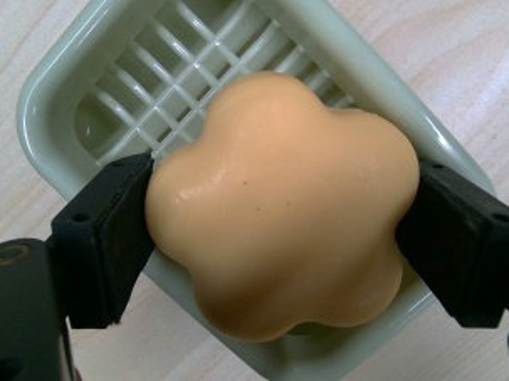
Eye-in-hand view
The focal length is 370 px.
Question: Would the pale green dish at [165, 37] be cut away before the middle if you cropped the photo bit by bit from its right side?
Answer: no

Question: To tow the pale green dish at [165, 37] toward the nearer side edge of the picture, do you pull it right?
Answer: no

